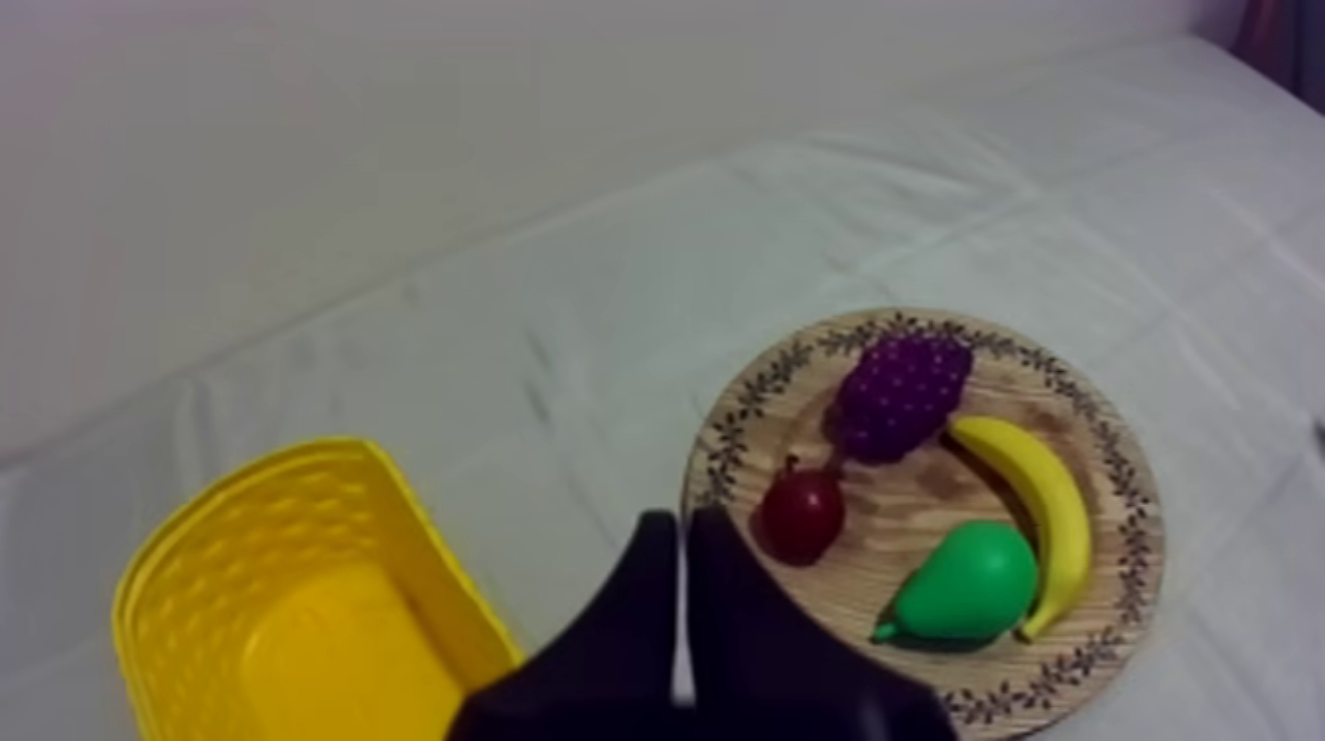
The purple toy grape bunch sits 0.469 m from the camera.
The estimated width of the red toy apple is 0.049 m.
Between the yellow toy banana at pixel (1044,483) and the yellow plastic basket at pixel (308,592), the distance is 0.477 m.
